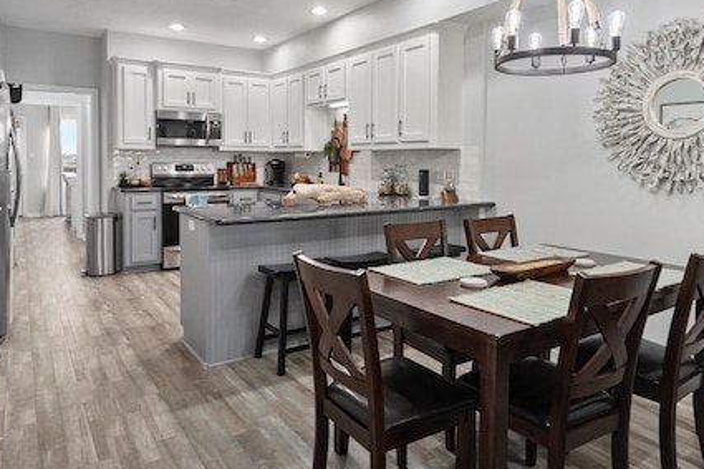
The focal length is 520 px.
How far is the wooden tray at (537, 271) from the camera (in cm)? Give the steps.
Opposite edges: (491, 272), (574, 263)
Real size: about 36.0 cm
Size in the image = sqrt((574 - 491)^2 + (272 - 263)^2) = 83 px
Depth = focal length * real size / size in the image = 520 * 36.0 / 83 = 225.5 cm
